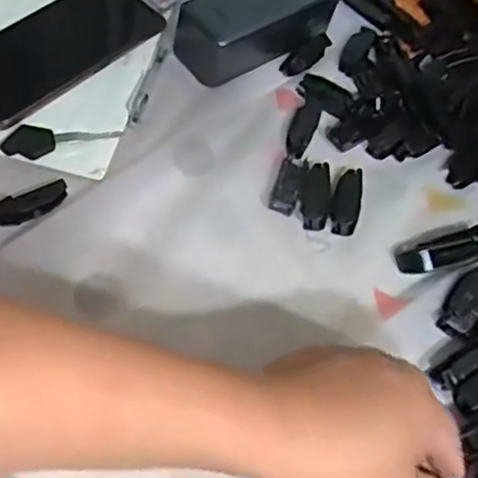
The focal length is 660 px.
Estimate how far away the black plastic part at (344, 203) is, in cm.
45.4
